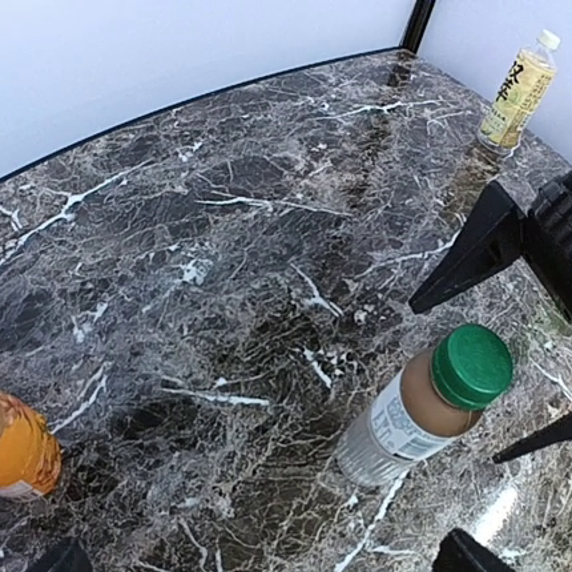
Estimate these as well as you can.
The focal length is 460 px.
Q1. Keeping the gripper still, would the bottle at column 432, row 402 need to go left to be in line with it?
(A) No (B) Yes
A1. B

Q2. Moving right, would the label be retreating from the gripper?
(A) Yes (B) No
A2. A

